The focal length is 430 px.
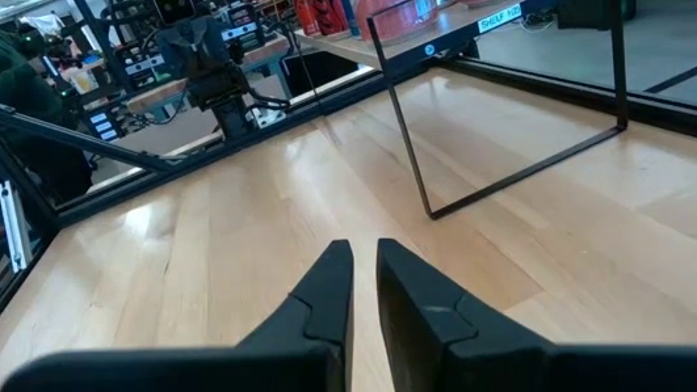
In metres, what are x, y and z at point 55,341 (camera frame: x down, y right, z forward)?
(0.146, -0.292, 0.409)

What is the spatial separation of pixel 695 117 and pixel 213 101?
60.4 cm

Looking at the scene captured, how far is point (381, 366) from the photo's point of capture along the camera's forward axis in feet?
0.881

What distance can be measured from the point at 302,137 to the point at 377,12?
396 mm

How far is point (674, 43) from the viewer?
2564 mm

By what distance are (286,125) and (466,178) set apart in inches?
15.79

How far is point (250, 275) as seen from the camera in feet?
1.305

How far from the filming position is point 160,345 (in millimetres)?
351

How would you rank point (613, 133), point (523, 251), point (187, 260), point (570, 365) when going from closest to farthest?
point (570, 365) < point (523, 251) < point (613, 133) < point (187, 260)

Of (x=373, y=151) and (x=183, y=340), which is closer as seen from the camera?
(x=183, y=340)

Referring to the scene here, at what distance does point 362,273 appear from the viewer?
1.144 ft

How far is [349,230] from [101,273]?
32.2 cm

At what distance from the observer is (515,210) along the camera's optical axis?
0.355 meters

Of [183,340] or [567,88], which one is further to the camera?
[567,88]

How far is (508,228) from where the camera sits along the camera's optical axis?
34.0 cm

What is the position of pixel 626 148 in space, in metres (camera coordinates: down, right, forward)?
(-0.041, 0.238, 0.378)

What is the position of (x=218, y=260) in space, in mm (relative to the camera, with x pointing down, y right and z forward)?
(67, -136, 439)

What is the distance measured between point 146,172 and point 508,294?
64.6 cm

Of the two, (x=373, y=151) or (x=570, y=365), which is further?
(x=373, y=151)

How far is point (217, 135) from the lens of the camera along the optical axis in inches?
31.58

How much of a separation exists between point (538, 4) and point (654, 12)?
3611mm

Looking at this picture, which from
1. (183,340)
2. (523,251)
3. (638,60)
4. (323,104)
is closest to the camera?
(523,251)

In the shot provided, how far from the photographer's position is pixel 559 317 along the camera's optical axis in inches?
10.17
